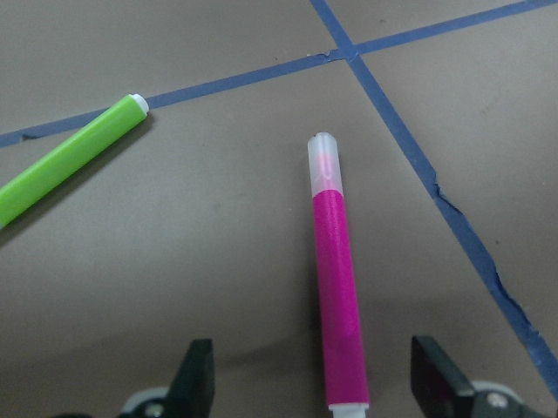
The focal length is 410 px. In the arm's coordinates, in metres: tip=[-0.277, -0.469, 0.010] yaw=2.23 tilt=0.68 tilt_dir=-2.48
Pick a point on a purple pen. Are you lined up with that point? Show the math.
Purple pen: at (347, 398)
Where the gripper would land if lowered vertically: (309, 361)
Offset right in the picture ≈ 0.013 m
Offset up in the picture ≈ -0.016 m
Picture right, in the arm's axes = (cos(yaw), sin(yaw)) = (cos(2.23), sin(2.23)) = (-0.612, 0.790)
Picture up, in the arm's axes = (-sin(yaw), cos(yaw)) = (-0.790, -0.612)
Move = offset right × picture right + offset up × picture up = 0.013 × (-0.612, 0.790) + (-0.016) × (-0.790, -0.612) = (0.005, 0.020) m
Goal = tip + move = (-0.277, -0.469) + (0.005, 0.020) = (-0.272, -0.449) m
Length of the move = √(0.005² + 0.020²) = 0.021 m
Lined up (within 0.02 m)? 0.021 ≥ 0.02, so no
